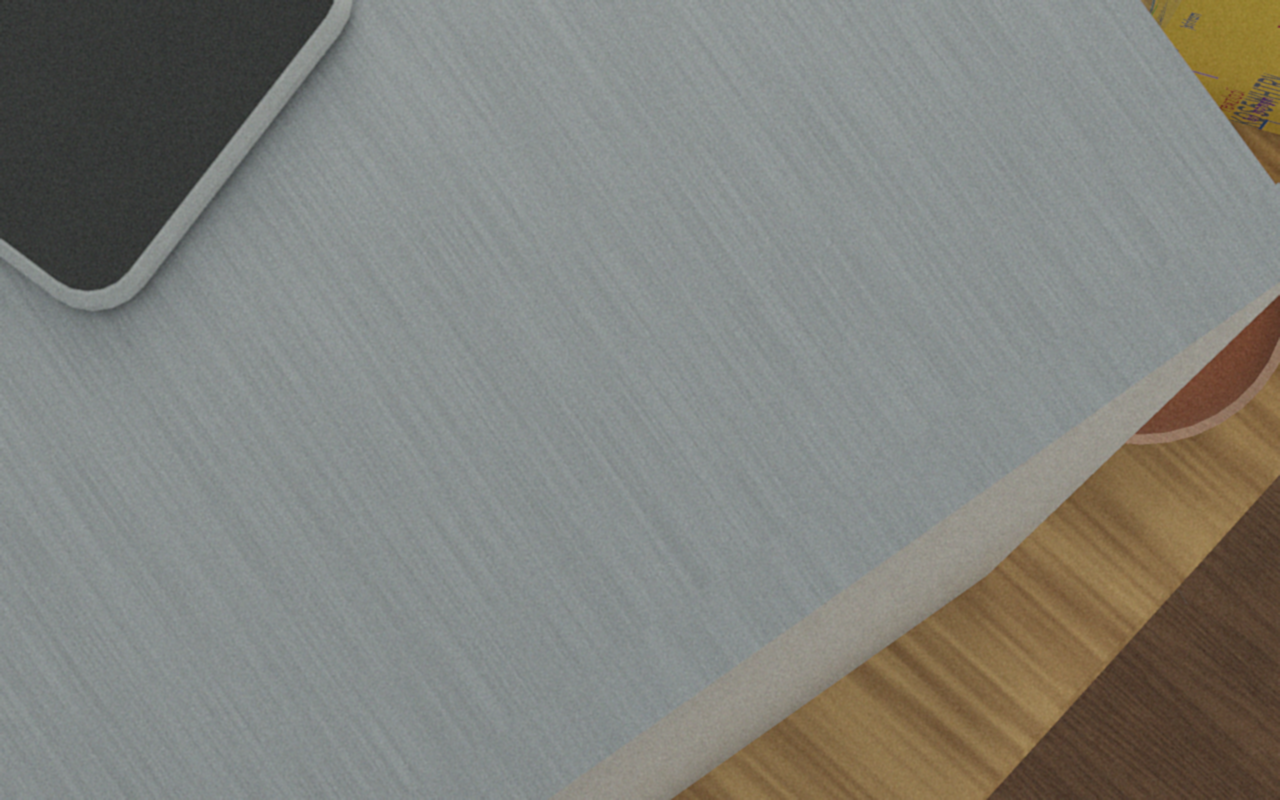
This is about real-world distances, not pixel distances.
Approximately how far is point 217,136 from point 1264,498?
1.515 m

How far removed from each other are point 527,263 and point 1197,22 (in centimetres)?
59.2

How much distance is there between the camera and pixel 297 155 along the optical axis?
2.140 ft

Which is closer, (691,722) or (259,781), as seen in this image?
(259,781)

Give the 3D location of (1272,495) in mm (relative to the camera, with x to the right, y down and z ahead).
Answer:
(319, 48, 2108)

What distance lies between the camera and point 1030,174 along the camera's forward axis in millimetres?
652

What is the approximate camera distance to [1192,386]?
1.302 meters

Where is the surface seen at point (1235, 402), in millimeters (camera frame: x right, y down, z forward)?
(181, 1, 1271)

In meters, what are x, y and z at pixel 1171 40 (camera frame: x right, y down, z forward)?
(0.157, -0.106, 1.238)

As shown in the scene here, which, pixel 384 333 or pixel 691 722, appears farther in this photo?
pixel 691 722

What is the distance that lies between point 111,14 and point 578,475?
101 mm

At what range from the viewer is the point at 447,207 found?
25.64 inches

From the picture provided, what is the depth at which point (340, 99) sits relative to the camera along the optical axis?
653 millimetres

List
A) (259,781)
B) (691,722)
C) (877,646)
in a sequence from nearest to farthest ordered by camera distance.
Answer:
(259,781) → (691,722) → (877,646)

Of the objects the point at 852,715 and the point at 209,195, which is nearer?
the point at 209,195

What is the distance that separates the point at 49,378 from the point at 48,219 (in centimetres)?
2.5

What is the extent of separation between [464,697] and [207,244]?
0.266 ft

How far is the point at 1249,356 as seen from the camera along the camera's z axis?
1.291m

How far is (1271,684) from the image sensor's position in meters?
2.097

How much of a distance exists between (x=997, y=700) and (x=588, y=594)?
67.2cm

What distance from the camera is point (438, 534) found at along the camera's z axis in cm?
64.5

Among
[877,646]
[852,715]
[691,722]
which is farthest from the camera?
[852,715]

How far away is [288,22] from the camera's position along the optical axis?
646mm
